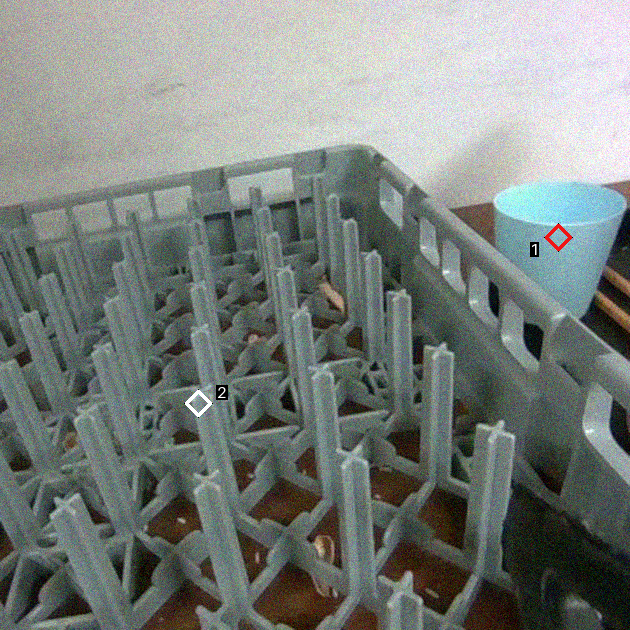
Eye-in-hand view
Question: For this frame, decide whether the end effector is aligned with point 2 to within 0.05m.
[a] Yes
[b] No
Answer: b

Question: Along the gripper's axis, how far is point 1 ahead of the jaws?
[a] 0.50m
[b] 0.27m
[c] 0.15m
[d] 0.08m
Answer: b

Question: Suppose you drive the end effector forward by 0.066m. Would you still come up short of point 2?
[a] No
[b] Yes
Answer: b

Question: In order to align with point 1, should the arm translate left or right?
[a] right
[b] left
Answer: a

